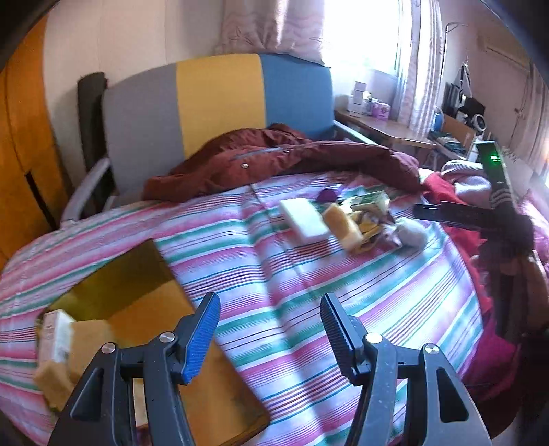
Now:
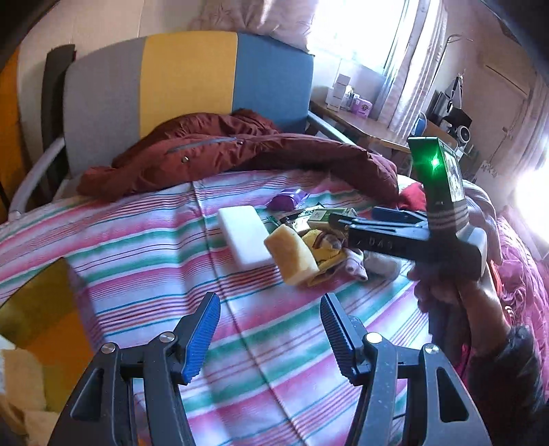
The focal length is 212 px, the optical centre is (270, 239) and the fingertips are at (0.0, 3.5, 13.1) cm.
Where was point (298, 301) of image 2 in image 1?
[350, 265]
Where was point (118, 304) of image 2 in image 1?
[203, 275]
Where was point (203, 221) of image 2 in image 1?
[267, 212]
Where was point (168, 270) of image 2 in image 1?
[243, 248]
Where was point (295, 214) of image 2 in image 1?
[339, 202]
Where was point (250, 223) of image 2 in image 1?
[307, 210]
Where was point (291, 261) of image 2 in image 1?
[344, 233]
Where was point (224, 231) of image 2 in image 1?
[286, 217]
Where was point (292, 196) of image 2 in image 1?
[334, 189]
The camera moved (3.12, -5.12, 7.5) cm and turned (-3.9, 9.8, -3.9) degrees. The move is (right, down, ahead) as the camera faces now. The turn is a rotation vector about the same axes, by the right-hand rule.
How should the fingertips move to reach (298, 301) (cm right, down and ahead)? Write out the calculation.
In image 1: (350, 265)
Lens distortion: small
With the camera's turn undone = (350, 265) rotated by (3.9, -9.8, 3.9) degrees = (309, 253)
Parallax in y = 253 − 301 = -48 px
Pixels from centre = 253 − 239 = 14 px
Depth = (focal length × move down − pixels from centre × move ahead) ÷ parallax = (212 × (-5.12) − 14 × 7.5) ÷ (-48) = (-1085.44 − 105) ÷ (-48) = -1190.44 ÷ (-48) = 24.8 cm
Right of the camera ≈ 3.4 cm
Down from the camera ≈ 7.5 cm
From the fingertips = (right, down, depth) − fingertips = (3.4, 7.5, 24.8) − (0.0, 3.5, 13.1) = (3.4, 4.0, 11.7) cm
Is that point where the fingertips would close? no
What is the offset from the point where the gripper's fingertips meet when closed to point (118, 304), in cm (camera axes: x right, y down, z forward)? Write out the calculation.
In image 1: (203, 275)
Lens distortion: too large to triangulate
Depth ≈ 19.2 cm
Right of the camera ≈ -17.6 cm
Down from the camera ≈ 7.5 cm
From the fingertips = (right, down, depth) − fingertips = (-17.6, 7.5, 19.2) − (0.0, 3.5, 13.1) = (-17.6, 4.0, 6.1) cm
Is that point where the fingertips would close? no
